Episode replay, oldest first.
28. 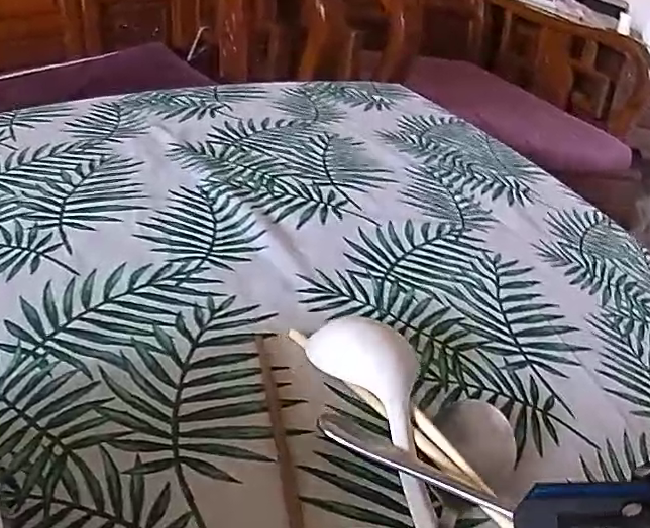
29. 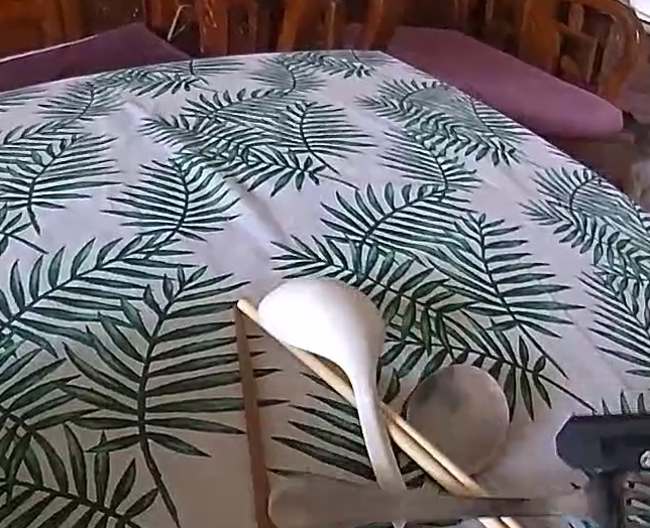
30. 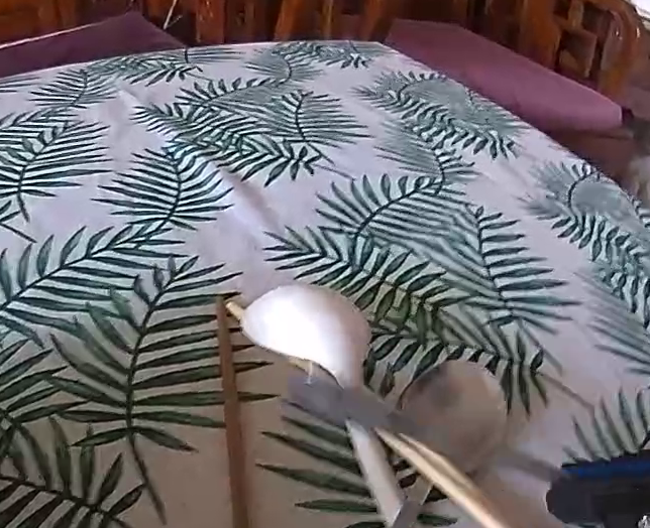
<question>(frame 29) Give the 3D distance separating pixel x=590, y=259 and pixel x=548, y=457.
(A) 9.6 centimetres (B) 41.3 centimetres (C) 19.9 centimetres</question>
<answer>C</answer>
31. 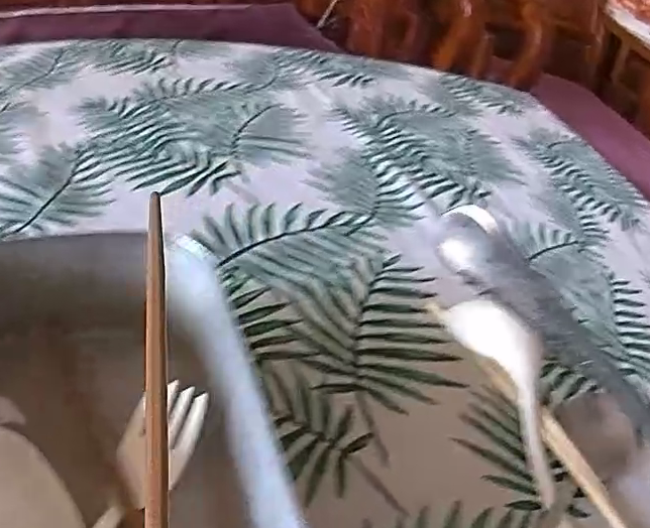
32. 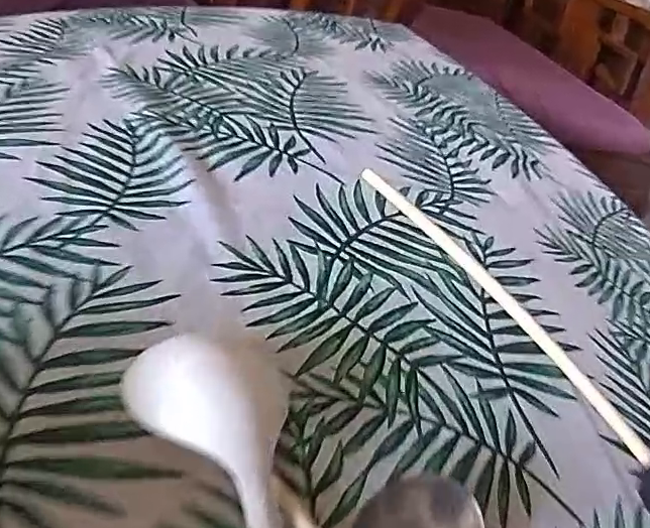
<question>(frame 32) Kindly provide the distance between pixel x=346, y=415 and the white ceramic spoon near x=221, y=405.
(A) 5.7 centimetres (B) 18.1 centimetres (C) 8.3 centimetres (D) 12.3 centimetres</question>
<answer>A</answer>
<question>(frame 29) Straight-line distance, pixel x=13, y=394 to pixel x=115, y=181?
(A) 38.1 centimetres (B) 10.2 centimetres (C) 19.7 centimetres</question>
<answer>C</answer>
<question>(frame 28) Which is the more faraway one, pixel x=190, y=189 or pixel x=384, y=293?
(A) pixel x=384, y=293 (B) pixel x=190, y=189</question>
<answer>B</answer>
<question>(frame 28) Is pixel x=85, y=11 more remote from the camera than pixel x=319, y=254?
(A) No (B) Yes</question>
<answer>B</answer>
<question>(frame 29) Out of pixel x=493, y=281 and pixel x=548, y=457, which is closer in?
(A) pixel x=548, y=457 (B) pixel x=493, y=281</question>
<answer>A</answer>
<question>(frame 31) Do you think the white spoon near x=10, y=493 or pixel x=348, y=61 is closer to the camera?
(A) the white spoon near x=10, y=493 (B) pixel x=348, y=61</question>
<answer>A</answer>
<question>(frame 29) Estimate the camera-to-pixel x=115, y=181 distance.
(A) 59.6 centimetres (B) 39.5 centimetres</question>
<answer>B</answer>
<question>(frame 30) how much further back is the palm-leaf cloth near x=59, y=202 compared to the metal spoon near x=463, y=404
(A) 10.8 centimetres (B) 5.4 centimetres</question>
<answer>A</answer>
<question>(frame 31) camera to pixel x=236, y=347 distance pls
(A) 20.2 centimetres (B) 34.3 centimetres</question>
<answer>A</answer>
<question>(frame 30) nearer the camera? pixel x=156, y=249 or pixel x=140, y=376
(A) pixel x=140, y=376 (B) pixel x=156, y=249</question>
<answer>A</answer>
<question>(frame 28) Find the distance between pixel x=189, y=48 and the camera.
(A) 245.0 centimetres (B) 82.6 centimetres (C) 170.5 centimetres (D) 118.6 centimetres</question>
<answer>D</answer>
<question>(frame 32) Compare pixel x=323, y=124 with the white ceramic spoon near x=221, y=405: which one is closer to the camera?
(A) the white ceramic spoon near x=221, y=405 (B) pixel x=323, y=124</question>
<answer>A</answer>
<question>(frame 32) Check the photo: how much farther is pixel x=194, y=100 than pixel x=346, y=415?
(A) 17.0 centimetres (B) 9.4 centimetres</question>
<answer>A</answer>
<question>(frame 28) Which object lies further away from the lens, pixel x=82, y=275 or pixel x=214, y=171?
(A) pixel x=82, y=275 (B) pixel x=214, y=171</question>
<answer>B</answer>
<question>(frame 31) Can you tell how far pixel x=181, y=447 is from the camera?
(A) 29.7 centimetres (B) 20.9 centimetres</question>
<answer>B</answer>
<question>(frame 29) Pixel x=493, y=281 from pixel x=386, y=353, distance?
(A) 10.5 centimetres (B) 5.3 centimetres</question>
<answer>A</answer>
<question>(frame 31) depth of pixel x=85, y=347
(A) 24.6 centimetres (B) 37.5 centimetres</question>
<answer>A</answer>
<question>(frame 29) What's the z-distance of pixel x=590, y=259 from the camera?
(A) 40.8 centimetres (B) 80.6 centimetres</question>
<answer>A</answer>
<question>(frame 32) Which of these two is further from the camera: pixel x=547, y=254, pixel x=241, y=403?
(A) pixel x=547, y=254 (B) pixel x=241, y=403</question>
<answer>A</answer>
